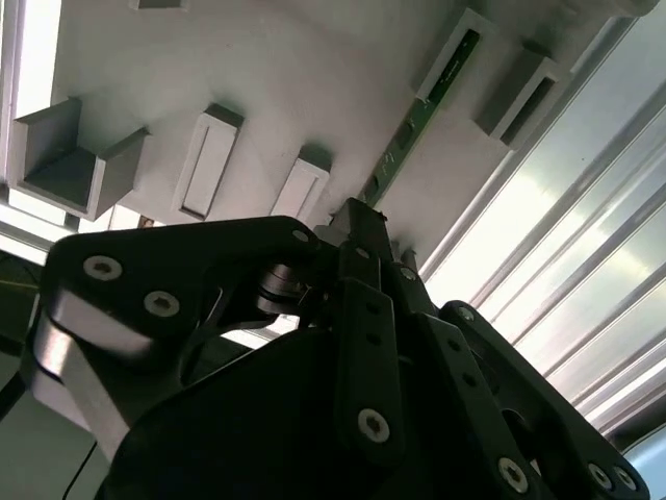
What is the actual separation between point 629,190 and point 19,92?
31.3 centimetres

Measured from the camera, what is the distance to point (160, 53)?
0.181 m

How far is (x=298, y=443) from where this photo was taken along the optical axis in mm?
65

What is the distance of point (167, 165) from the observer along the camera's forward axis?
21.0cm

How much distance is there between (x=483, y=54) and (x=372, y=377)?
6.21 inches

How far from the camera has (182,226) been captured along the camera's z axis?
0.316 ft

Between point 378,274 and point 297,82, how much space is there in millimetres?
106

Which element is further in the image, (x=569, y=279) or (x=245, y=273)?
(x=569, y=279)

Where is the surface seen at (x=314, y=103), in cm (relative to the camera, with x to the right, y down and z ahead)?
(-0.8, -6.6, 19.0)

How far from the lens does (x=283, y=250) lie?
0.366 ft

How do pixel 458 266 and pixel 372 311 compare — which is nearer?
pixel 372 311

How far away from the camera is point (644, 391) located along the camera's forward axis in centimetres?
29.0

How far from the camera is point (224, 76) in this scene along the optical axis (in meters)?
0.185

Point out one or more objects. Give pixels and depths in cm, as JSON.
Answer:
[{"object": "grey holder plate", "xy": [313, 73], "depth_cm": 18.3}]

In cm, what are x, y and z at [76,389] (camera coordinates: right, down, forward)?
(-4.5, 2.5, 7.3)

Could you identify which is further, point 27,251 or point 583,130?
point 27,251

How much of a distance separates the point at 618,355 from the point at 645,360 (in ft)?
0.062

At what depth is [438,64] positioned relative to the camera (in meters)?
0.159
